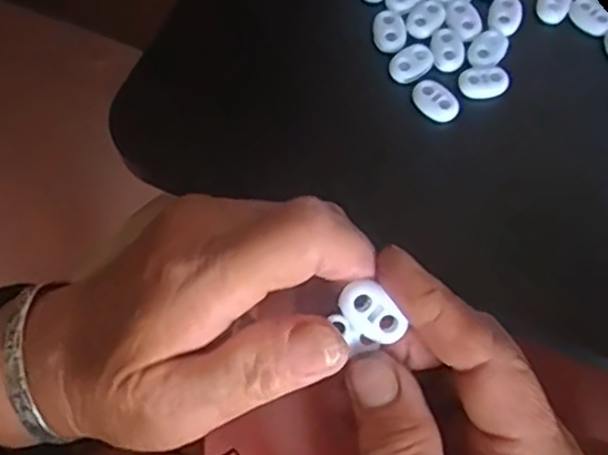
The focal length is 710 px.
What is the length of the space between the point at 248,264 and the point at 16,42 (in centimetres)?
125.8

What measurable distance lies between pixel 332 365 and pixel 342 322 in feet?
0.046

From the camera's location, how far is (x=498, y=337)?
19.9 cm

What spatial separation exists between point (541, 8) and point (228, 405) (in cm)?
25.0

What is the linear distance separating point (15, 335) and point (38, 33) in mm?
1198

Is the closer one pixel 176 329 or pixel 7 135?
pixel 176 329

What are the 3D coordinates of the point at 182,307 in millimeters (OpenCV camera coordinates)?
(-34, 23, 200)

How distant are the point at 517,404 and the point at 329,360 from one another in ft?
0.175

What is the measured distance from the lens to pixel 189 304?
0.657 feet

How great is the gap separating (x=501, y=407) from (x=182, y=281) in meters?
0.095

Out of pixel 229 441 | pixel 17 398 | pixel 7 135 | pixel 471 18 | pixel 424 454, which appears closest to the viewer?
pixel 424 454

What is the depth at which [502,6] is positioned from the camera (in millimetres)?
341

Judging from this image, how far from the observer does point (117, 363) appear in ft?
0.681

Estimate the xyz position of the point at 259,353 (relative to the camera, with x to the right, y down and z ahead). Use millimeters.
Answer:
(-13, 37, 206)

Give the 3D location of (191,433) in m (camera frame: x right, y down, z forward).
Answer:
(-0.034, 0.062, 0.215)

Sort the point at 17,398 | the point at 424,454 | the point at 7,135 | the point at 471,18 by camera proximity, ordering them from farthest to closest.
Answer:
the point at 7,135
the point at 471,18
the point at 17,398
the point at 424,454

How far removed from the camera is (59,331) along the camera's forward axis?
23.7cm

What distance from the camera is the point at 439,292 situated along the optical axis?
0.202 metres

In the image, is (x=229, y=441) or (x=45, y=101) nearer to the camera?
(x=229, y=441)

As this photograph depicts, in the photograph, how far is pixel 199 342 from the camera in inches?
8.20

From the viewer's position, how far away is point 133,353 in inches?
8.11

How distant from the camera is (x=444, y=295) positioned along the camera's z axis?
202 mm
